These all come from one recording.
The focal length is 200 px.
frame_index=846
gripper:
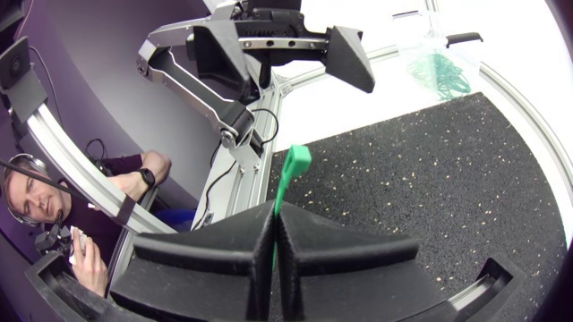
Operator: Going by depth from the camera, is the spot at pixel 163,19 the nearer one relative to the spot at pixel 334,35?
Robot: No
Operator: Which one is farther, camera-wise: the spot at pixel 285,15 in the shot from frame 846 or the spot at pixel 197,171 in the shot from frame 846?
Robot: spot at pixel 197,171 in the shot from frame 846
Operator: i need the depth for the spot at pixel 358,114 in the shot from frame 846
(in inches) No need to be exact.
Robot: 19
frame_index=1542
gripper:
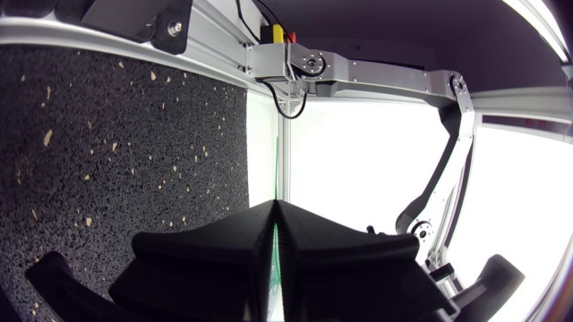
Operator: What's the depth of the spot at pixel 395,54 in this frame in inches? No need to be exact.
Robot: 89
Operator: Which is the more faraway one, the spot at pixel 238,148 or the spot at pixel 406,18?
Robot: spot at pixel 406,18
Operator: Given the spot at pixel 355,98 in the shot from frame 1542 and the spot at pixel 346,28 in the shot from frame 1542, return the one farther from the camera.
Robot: spot at pixel 346,28 in the shot from frame 1542
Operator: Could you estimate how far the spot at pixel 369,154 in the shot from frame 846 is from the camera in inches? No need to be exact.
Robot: 15
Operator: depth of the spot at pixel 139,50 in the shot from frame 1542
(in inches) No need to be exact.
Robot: 4
